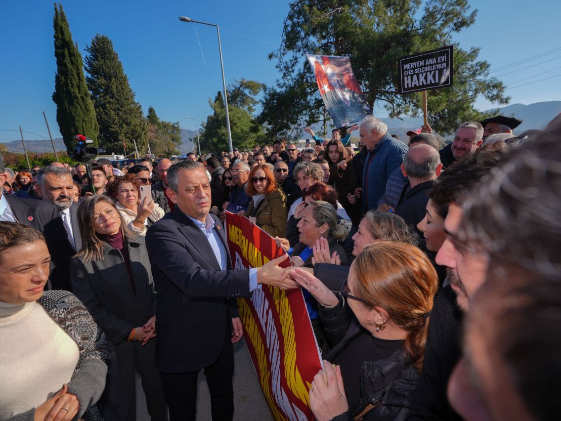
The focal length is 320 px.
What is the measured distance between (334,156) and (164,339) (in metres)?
4.85

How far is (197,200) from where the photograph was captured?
2.33 m

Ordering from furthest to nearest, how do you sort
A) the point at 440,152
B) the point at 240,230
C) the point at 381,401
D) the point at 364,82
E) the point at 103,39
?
the point at 103,39 → the point at 364,82 → the point at 440,152 → the point at 240,230 → the point at 381,401

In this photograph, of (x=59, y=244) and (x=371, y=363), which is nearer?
(x=371, y=363)

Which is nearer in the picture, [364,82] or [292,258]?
[292,258]

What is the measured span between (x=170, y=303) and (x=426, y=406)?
5.67ft

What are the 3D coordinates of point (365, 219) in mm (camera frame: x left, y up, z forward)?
(-636, -70, 2358)

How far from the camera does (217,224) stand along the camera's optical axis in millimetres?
2786

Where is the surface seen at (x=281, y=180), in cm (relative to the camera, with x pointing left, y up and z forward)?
(-1, 55, 587)

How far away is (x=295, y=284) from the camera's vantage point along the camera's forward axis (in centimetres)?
184

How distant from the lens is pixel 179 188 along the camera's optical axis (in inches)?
91.9

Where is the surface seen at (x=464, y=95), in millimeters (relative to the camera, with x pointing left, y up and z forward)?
(-9922, 6165, 16934)

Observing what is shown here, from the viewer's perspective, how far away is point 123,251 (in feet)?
8.93

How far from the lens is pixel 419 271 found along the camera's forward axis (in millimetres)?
1474

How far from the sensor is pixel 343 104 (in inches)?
446

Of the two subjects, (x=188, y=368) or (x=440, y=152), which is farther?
(x=440, y=152)

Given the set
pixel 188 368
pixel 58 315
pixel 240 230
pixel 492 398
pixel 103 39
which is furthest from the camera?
pixel 103 39

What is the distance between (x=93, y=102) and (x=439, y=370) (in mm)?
51204

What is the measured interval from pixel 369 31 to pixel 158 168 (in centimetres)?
1520

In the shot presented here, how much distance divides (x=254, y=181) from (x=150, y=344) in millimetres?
2512

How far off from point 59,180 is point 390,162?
406 cm

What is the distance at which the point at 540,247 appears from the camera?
314 millimetres

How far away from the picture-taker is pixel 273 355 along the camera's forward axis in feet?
7.27
